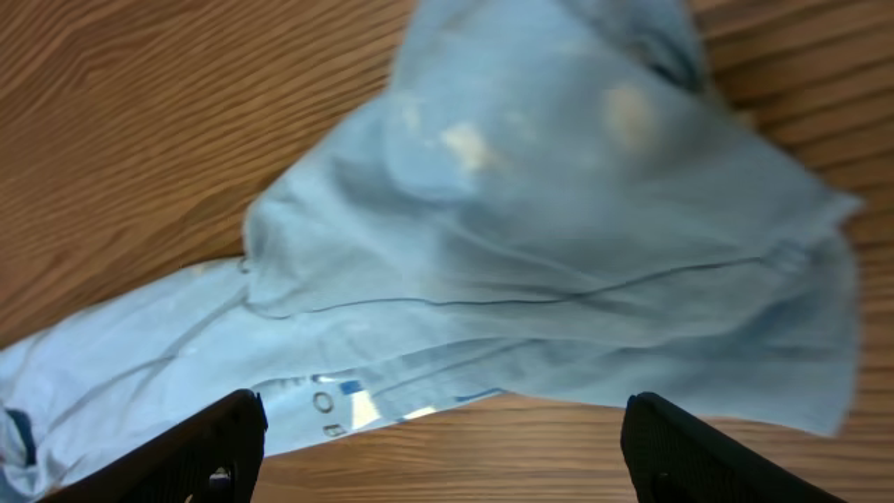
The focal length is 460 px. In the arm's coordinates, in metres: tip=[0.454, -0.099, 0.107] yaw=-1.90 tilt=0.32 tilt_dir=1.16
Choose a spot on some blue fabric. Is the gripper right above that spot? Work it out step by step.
Blue fabric: at (538, 236)
Where the gripper would land: (515, 258)
Offset right in the picture ≈ 0.008 m
Offset up in the picture ≈ 0.010 m
Picture right, in the arm's axes = (cos(yaw), sin(yaw)) = (cos(-1.90), sin(-1.90)) = (-0.323, -0.946)
Picture up, in the arm's axes = (-sin(yaw), cos(yaw)) = (0.946, -0.323)
Move = offset right × picture right + offset up × picture up = 0.008 × (-0.323, -0.946) + 0.010 × (0.946, -0.323) = (0.007, -0.011) m
Goal = tip + move = (0.454, -0.099) + (0.007, -0.011) = (0.461, -0.110) m
Length of the move = √(0.007² + (-0.011)²) = 0.013 m
Lined up (within 0.02 m)? 0.013 < 0.02, so yes
